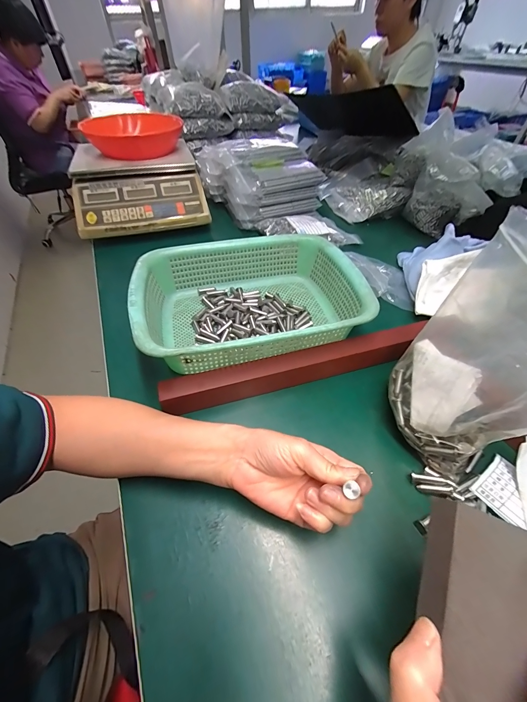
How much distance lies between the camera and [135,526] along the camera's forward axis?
251 millimetres

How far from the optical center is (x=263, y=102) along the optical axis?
82.3cm

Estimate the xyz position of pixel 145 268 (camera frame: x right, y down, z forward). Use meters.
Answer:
(-0.163, -0.114, 0.389)

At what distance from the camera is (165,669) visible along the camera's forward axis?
196mm

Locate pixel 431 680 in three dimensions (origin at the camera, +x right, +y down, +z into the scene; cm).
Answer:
(7.9, 15.5, 13.2)

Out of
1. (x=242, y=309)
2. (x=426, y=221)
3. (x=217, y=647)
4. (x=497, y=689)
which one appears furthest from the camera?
(x=426, y=221)

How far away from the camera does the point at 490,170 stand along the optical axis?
559mm

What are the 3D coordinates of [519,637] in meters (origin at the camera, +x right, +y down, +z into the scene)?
(0.130, 0.146, 0.143)

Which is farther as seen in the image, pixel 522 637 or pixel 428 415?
pixel 428 415

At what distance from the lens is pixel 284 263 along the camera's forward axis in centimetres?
47.9

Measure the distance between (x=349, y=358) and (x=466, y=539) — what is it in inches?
8.43

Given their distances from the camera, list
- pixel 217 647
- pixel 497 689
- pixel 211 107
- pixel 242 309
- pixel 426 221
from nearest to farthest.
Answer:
pixel 497 689
pixel 217 647
pixel 242 309
pixel 426 221
pixel 211 107

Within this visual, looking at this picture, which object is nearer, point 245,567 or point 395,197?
point 245,567

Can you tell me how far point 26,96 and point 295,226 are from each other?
153.6cm

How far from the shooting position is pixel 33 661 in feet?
0.826

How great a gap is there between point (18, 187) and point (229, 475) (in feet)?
6.464

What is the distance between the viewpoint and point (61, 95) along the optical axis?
1.338 metres

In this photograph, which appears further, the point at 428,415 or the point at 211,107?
the point at 211,107

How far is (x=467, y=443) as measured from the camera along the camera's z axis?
26.6 centimetres

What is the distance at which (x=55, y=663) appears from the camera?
26.0cm

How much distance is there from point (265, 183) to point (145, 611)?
2.137 ft

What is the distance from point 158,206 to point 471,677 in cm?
70.9

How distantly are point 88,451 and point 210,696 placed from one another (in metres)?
0.198
